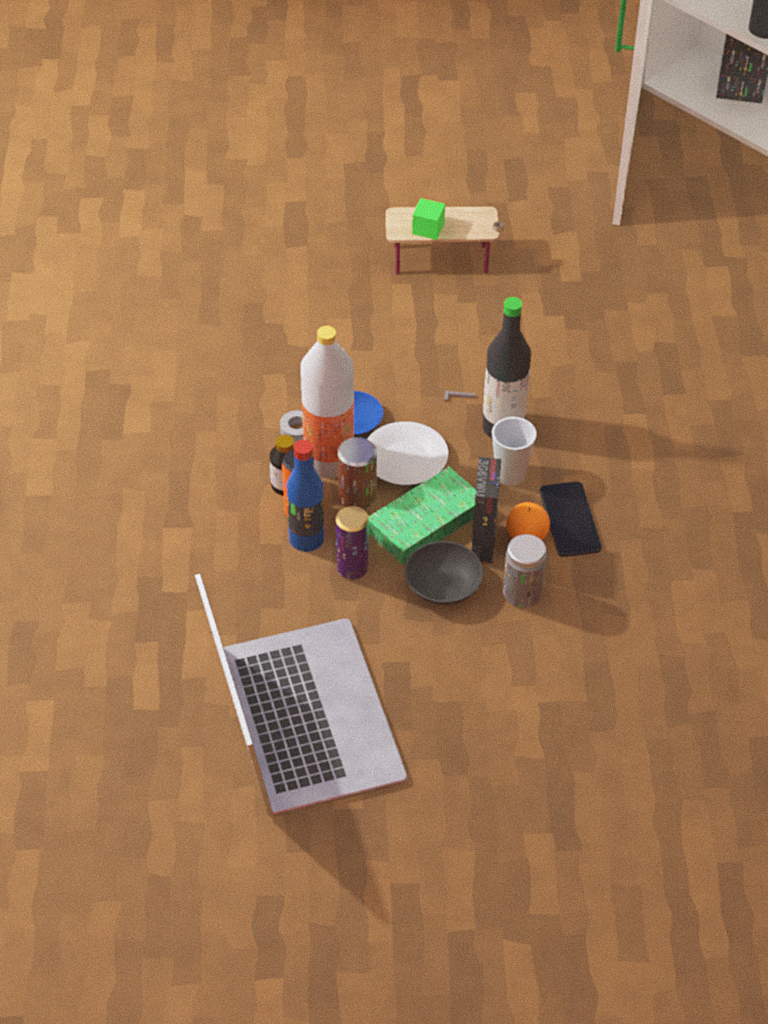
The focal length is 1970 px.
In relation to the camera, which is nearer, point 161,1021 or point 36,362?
point 161,1021

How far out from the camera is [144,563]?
3304 mm

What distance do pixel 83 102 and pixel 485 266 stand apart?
972mm

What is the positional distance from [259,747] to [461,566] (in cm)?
48.7

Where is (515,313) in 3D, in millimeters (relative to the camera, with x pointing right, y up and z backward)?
(220, 332, -3284)

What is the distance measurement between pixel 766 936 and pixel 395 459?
1071 mm

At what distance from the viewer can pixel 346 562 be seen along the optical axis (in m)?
3.248

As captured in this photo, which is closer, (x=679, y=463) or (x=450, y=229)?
(x=679, y=463)

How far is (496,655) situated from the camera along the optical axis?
125.39 inches

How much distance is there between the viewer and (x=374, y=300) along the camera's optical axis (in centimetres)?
372.4

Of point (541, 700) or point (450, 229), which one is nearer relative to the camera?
point (541, 700)

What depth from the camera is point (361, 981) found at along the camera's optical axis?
2.809 m

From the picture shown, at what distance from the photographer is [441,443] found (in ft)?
11.359

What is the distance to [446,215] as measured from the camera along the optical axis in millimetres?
3742

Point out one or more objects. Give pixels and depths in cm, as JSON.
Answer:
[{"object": "box", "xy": [486, 508], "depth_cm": 320.3}, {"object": "bottle", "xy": [327, 400], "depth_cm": 328.3}]

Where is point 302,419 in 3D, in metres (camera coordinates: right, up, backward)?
(-0.145, 0.165, -3.503)

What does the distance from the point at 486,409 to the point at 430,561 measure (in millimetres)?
325

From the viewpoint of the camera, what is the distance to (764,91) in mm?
4126
